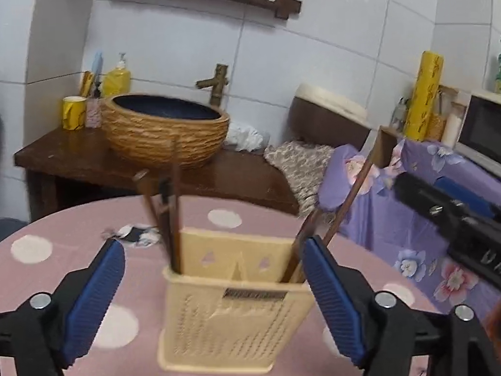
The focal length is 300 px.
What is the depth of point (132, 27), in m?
1.005
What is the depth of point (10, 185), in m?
0.778
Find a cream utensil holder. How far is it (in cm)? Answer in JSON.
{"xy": [230, 319], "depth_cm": 23.4}
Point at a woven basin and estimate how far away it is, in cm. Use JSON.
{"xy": [141, 127], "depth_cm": 70.3}
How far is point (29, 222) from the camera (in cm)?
82.4
